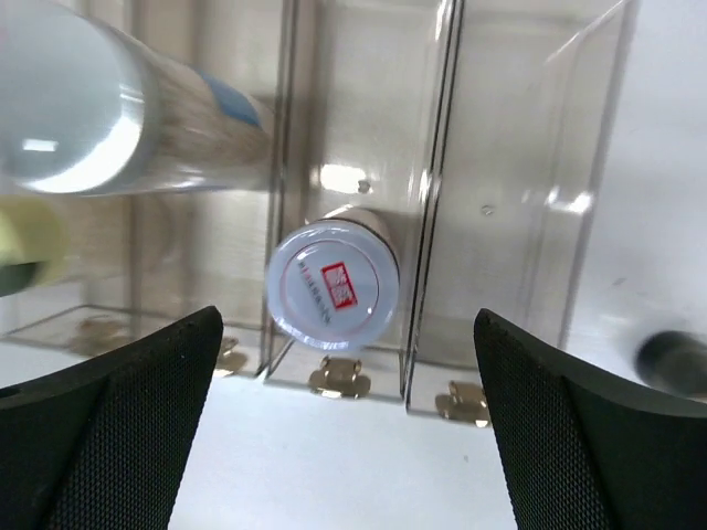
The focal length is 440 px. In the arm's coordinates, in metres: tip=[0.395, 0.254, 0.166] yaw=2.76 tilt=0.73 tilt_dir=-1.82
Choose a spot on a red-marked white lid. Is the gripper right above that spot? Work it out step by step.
Red-marked white lid: pixel (333, 273)
Where the gripper would land: (361, 291)
Offset right in the image ≈ -0.013 m
Offset up in the image ≈ 0.008 m
Image right, in the arm's axes = (cos(yaw), sin(yaw)) = (cos(2.76), sin(2.76)) = (-0.928, 0.372)
Image up, in the arm's axes = (-sin(yaw), cos(yaw)) = (-0.372, -0.928)
Move = offset right · image right + offset up · image up = -0.013 · (-0.928, 0.372) + 0.008 · (-0.372, -0.928) = (0.009, -0.012) m
New position = tip + move = (0.395, 0.254) + (0.009, -0.012) = (0.404, 0.242) m
Distance to move = √(0.009² + (-0.012)²) = 0.015 m
Lined up (within 0.02 m)? 0.015 < 0.02, so yes
